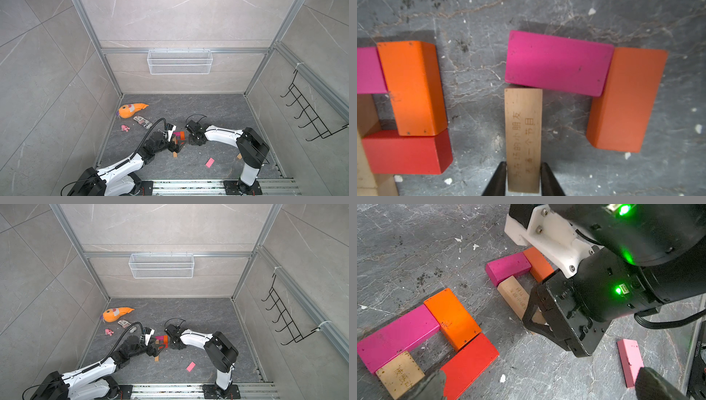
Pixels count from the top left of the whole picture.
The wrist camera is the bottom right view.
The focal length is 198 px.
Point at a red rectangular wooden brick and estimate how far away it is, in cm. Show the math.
Pixel: (470, 366)
Opposite edges: (453, 357), (476, 379)
Size in the image = sqrt((476 - 453)^2 + (379 - 357)^2) = 32 px
Physical size ≈ 2.9 cm
Depth = focal length * physical size / size in the image = 198 * 2.9 / 32 = 17.9 cm
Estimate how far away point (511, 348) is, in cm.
22.8
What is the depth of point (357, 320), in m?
0.180
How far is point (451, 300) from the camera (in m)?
0.212
